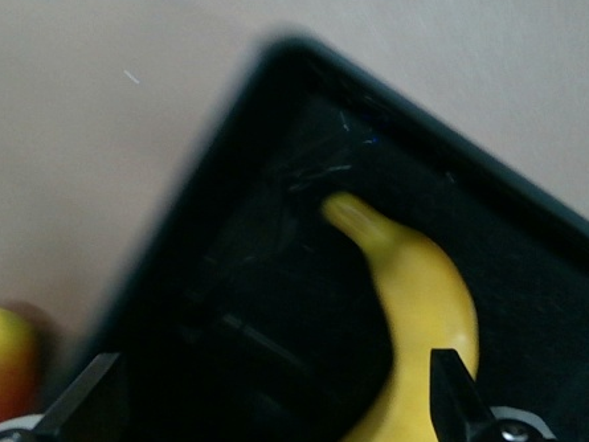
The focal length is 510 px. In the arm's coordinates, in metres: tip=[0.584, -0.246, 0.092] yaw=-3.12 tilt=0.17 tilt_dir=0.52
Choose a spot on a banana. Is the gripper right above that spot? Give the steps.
Banana: pixel (422, 302)
Going straight down, the gripper lands at: (321, 260)
Error right in the picture ≈ 0.049 m
Error up in the picture ≈ -0.006 m
Picture right, in the arm's axes = (cos(yaw), sin(yaw)) = (cos(-3.12), sin(-3.12)) = (-1.000, -0.022)
Picture up, in the arm's axes = (-sin(yaw), cos(yaw)) = (0.022, -1.000)
Move = error right × picture right + error up × picture up = 0.049 × (-1.000, -0.022) + (-0.006) × (0.022, -1.000) = (-0.049, 0.005) m
Target = tip + move = (0.584, -0.246) + (-0.049, 0.005) = (0.535, -0.241) m
Length of the move = √((-0.049)² + 0.005²) = 0.049 m
Lined up (within 0.02 m)? 0.049 ≥ 0.02, so no
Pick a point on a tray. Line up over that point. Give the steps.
Tray: pixel (271, 229)
Going straight down, the gripper lands at: (321, 260)
Error right in the picture ≈ -0.025 m
Error up in the picture ≈ 0.016 m
Picture right, in the arm's axes = (cos(yaw), sin(yaw)) = (cos(-3.12), sin(-3.12)) = (-1.000, -0.022)
Picture up, in the arm's axes = (-sin(yaw), cos(yaw)) = (0.022, -1.000)
Move = error right × picture right + error up × picture up = -0.025 × (-1.000, -0.022) + 0.016 × (0.022, -1.000) = (0.025, -0.015) m
Target = tip + move = (0.584, -0.246) + (0.025, -0.015) = (0.609, -0.261) m
Length of the move = √(0.025² + (-0.015)²) = 0.029 m
Already lined up (within 0.02 m)? 0.029 ≥ 0.02, so no
